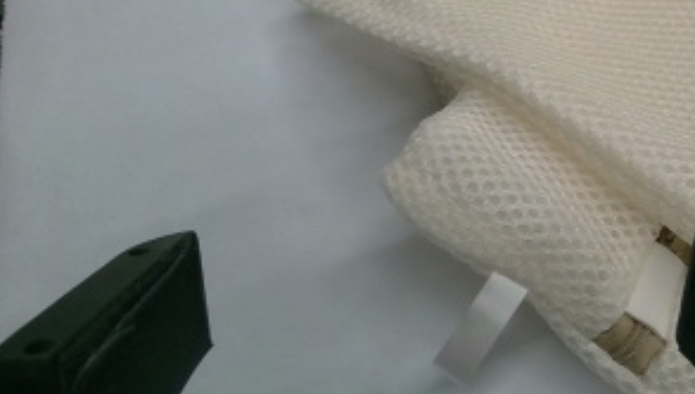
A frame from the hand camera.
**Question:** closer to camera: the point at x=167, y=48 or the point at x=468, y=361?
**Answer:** The point at x=468, y=361.

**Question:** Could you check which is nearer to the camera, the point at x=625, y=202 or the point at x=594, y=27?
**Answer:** The point at x=625, y=202.

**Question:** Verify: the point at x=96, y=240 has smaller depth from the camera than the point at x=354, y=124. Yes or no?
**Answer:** Yes.

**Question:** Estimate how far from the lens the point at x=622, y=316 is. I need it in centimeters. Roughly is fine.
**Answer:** ~14 cm.

